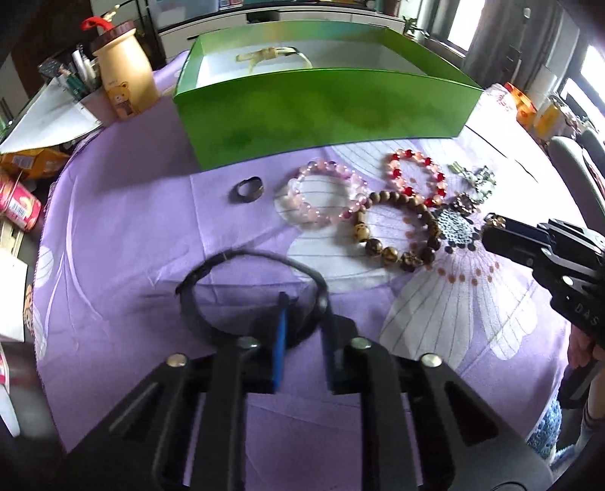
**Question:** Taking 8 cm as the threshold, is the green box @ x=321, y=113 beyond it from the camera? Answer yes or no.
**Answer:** Yes

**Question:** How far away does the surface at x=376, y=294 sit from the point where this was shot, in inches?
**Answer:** 5.2 in

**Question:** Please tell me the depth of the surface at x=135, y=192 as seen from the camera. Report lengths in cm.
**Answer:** 16.1 cm

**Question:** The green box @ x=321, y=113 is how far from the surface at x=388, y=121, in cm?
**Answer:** 6.5 cm

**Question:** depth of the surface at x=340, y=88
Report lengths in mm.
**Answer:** 135 mm

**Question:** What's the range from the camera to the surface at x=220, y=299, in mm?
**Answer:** 128 mm

